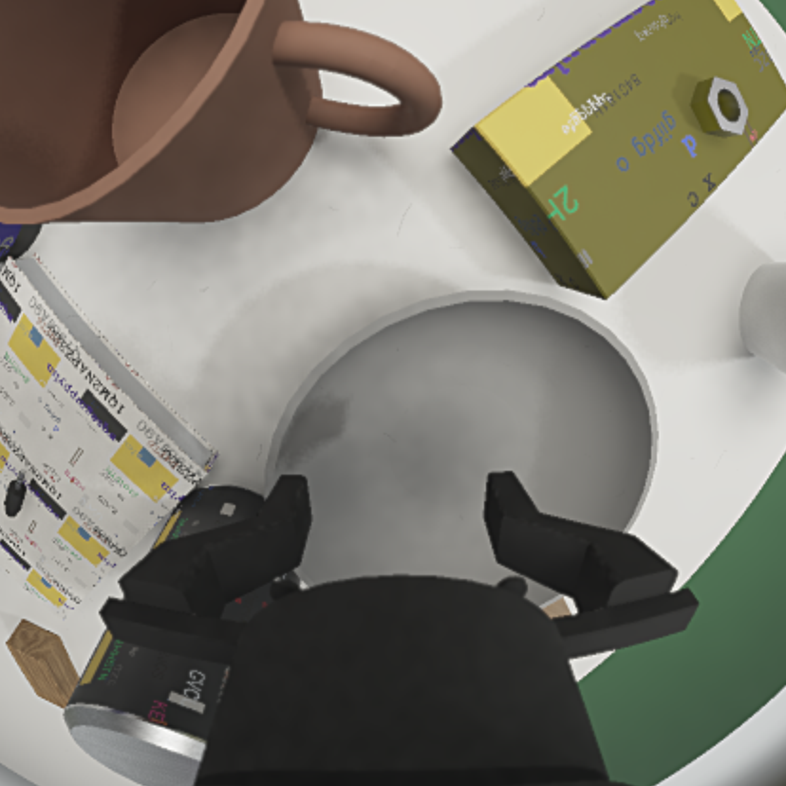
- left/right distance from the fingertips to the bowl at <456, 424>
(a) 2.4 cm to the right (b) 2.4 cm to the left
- a
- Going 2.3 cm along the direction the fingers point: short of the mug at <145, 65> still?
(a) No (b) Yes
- b
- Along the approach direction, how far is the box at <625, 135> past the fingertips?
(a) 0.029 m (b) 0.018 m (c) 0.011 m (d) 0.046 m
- a
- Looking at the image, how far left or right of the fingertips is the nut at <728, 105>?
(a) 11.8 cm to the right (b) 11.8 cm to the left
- a
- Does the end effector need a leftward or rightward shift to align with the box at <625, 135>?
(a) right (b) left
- a
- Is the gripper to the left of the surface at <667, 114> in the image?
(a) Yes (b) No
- a
